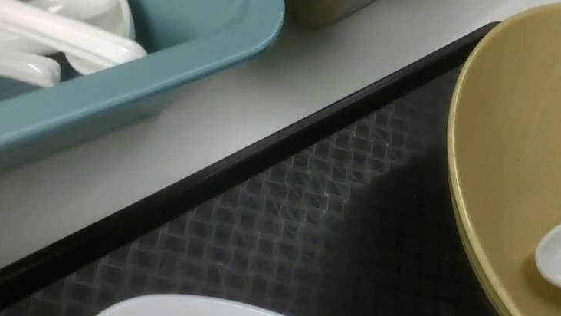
camera depth of the spot at pixel (4, 38): 30.7 centimetres
depth reading for the spot at pixel (66, 241): 29.4 centimetres
true distance the spot at pixel (4, 38) to the spot at pixel (35, 258): 9.5 centimetres
the spot at pixel (35, 258) camera distance: 28.6 centimetres
the spot at pixel (0, 12) distance from viewpoint: 30.3 centimetres
